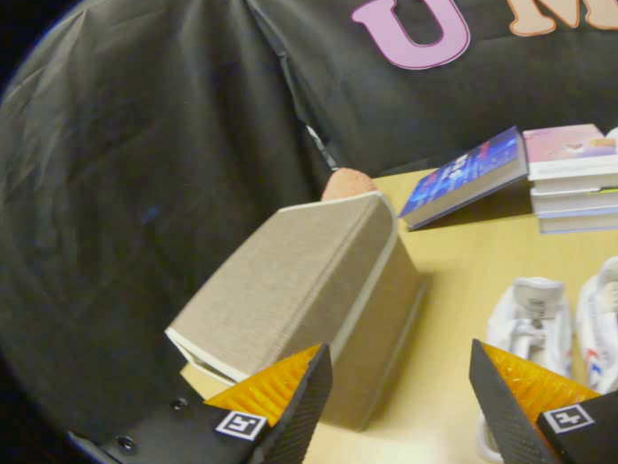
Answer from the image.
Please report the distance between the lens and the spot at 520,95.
50.0 centimeters
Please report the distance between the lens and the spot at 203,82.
75.1 centimeters
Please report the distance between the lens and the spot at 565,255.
28.0 centimeters
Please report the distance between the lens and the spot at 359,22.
61.7 centimeters
